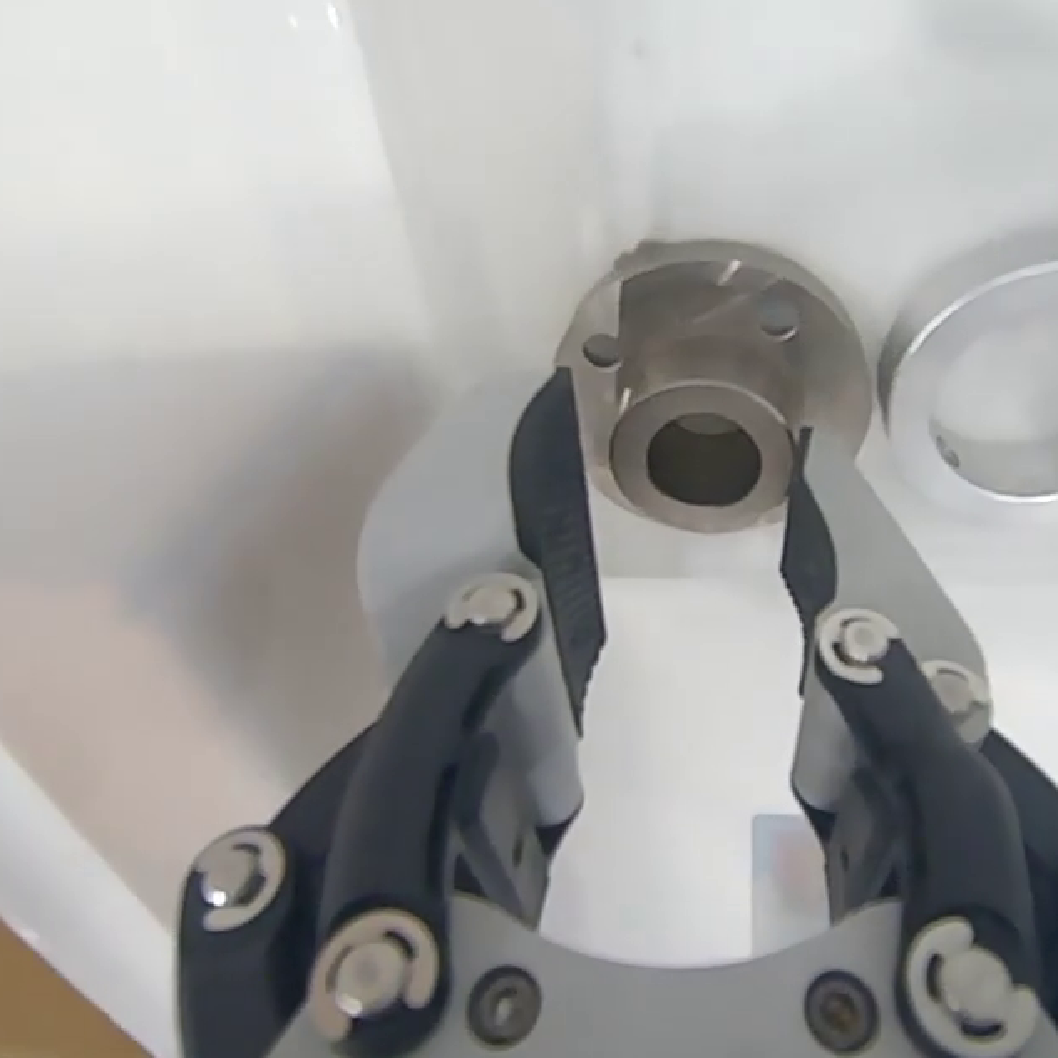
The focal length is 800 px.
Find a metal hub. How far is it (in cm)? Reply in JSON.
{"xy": [712, 375], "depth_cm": 12.7}
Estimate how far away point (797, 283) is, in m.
0.128
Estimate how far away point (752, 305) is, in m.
0.130
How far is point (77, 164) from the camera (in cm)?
13.6
